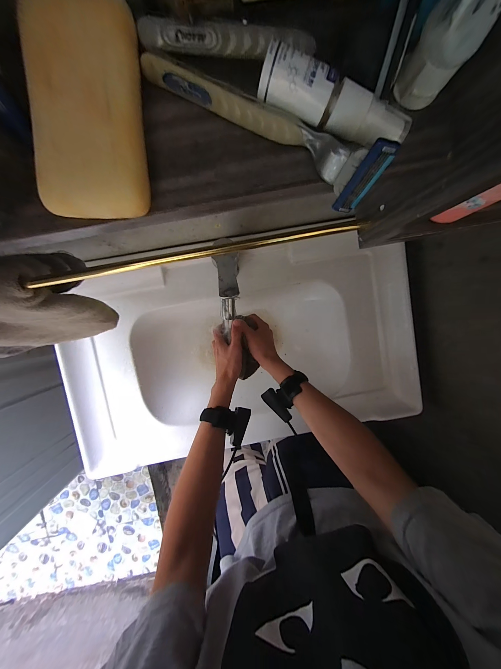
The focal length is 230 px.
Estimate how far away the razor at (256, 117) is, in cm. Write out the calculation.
Opposite edges: (140, 65), (393, 161)
True span across the view ≈ 13.8 cm
Span in the image = √((393 − 140)² + (161 − 65)²) = 271 px
Depth = focal length × true span / span in the image = 230 × 13.8 / 271 = 11.7 cm
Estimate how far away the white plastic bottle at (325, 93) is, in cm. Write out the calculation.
Opposite edges: (263, 63), (405, 137)
True span across the view ≈ 8.0 cm
Span in the image = √((405 − 263)² + (137 − 63)²) = 160 px
Depth = focal length × true span / span in the image = 230 × 8.0 / 160 = 11.5 cm
